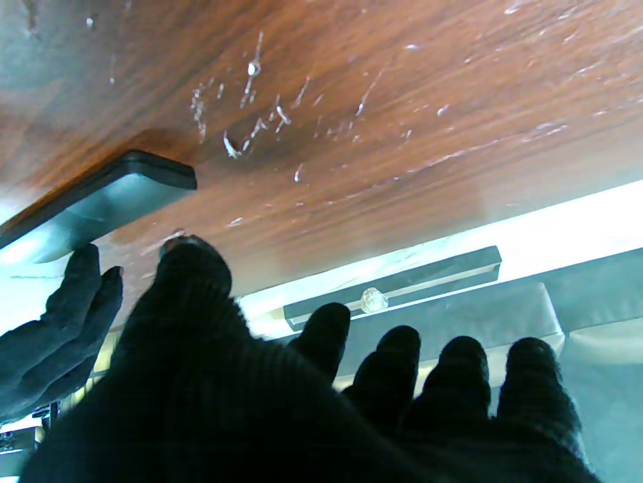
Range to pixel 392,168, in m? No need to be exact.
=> I'd estimate 0.24 metres.
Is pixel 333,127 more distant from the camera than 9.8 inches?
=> no
